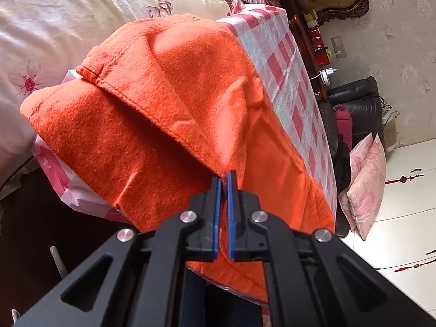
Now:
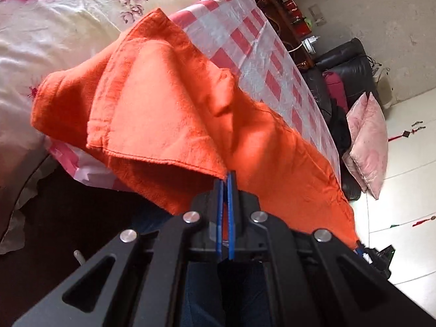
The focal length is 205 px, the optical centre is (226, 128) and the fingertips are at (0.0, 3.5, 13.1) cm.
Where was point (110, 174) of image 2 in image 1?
[104, 205]
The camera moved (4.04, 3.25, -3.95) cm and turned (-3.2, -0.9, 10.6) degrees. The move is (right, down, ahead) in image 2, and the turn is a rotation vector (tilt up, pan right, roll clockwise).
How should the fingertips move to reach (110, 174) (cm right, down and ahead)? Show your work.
In image 1: (104, 205)
Lens distortion: too large to triangulate
Depth by eye ≈ 22.7 cm
Right of the camera ≈ -14.9 cm
Down from the camera ≈ 5.8 cm
Offset = (right, down, depth) − fingertips = (-14.9, 5.8, 22.7) − (0.0, 3.5, 13.1) = (-14.9, 2.3, 9.6) cm
Would the fingertips close on that exact spot? no
